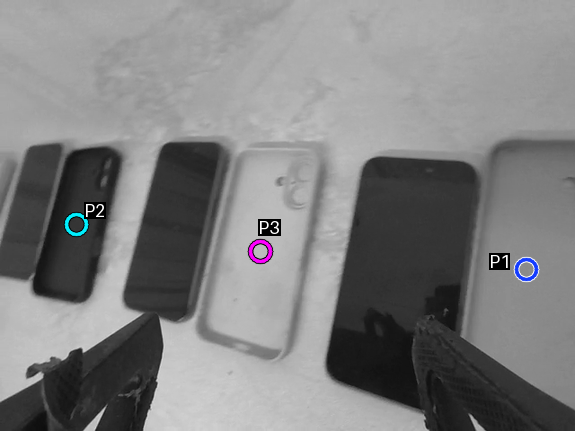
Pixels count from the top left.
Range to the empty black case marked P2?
34.2 cm
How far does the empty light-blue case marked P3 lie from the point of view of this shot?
26.0 cm
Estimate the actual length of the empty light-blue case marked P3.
15.3 cm
